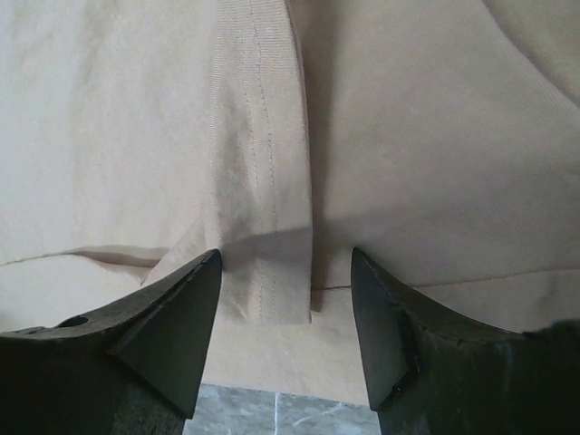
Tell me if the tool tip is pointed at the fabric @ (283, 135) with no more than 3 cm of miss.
No.

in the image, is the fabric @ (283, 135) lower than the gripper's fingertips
No.

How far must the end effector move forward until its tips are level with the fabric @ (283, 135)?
I'd say 3 cm.

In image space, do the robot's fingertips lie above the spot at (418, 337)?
Yes.

